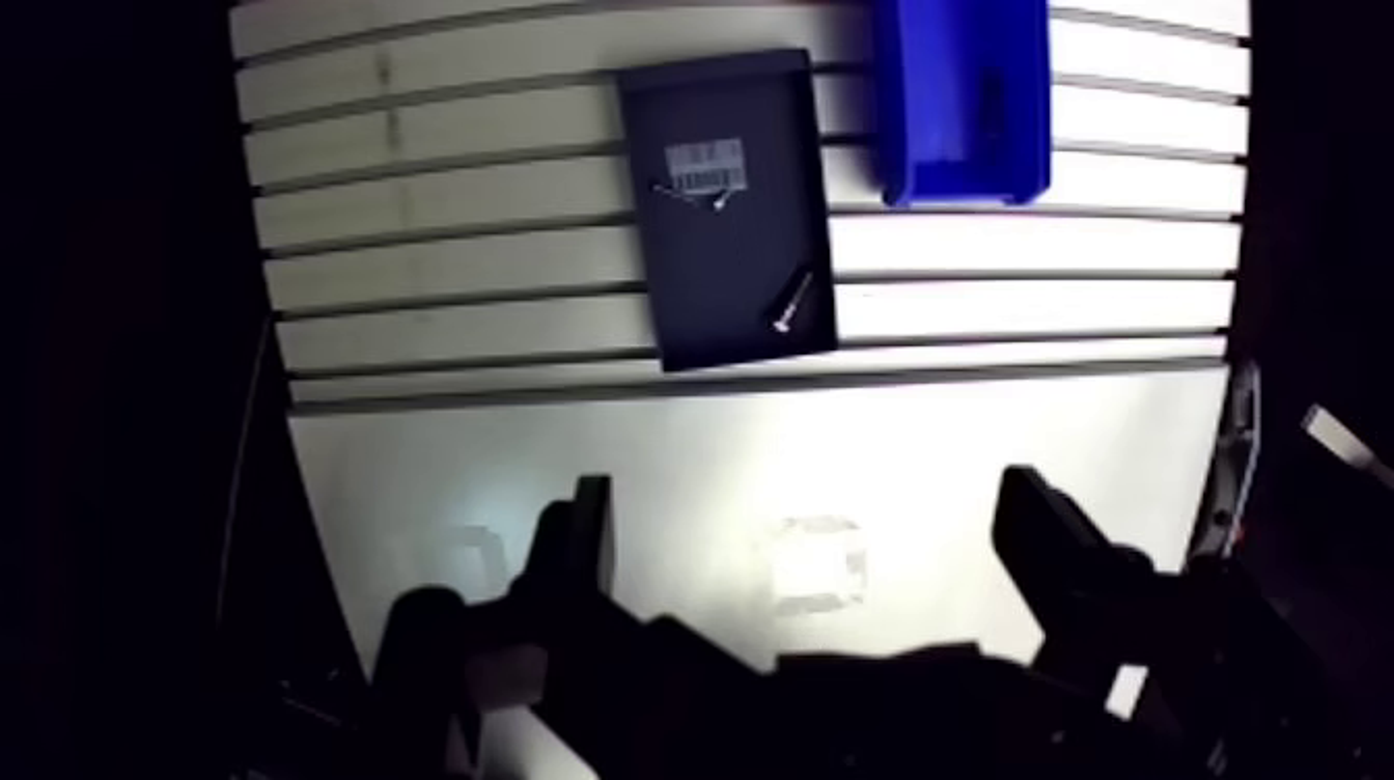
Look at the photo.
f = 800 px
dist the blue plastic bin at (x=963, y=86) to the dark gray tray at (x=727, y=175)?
approx. 0.183 m
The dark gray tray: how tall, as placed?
approx. 0.032 m
